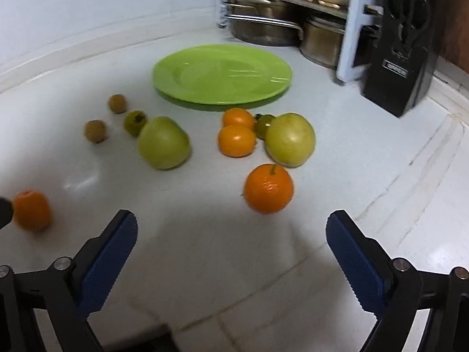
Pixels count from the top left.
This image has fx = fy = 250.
1. What's the z-distance of the knife block from the camera (mm)? No need to be exact.
roughly 295 mm
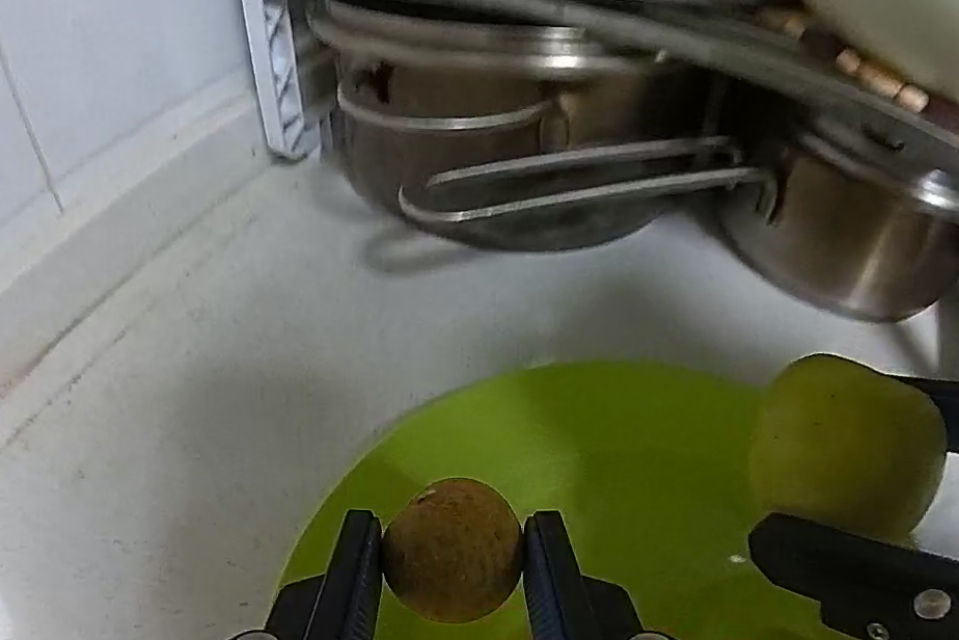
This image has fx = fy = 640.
2. What's the z-distance of the small brown fruit located at [456, 540] from the camera (mm)? No need to be exact.
roughly 111 mm
